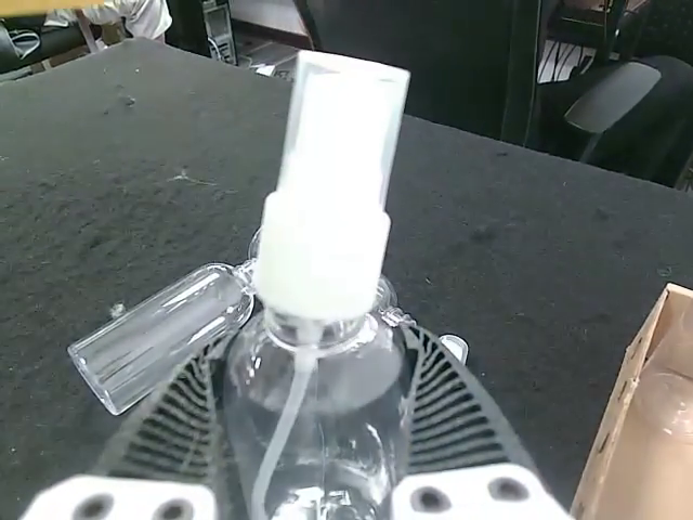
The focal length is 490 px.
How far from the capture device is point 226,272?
30.5 centimetres

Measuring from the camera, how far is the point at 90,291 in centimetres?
33.0

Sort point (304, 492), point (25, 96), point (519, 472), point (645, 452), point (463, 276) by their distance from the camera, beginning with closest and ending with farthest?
1. point (519, 472)
2. point (304, 492)
3. point (645, 452)
4. point (463, 276)
5. point (25, 96)

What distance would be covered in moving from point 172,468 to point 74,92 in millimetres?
577

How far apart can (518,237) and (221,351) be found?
293 mm

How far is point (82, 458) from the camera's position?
24.5cm

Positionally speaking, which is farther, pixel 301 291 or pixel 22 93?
pixel 22 93

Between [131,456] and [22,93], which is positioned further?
[22,93]

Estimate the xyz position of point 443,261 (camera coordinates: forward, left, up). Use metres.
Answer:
(0.345, -0.073, -0.006)

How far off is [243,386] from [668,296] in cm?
24.3

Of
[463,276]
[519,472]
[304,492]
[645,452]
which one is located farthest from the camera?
[463,276]

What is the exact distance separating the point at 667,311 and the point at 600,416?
0.216 feet

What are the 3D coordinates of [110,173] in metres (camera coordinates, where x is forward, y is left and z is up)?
(0.431, 0.200, 0.069)

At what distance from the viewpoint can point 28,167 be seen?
44.8 cm

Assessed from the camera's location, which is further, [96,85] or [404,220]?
[96,85]

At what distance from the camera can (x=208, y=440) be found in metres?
0.093

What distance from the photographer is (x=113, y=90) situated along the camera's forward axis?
548 millimetres

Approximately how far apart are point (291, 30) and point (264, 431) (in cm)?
260.0

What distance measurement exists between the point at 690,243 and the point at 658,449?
0.174m

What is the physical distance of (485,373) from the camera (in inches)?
10.94

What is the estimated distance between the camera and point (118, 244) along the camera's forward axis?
36.7 cm

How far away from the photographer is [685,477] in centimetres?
23.1

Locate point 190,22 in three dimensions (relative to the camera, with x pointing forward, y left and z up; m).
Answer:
(1.791, 0.545, 0.837)
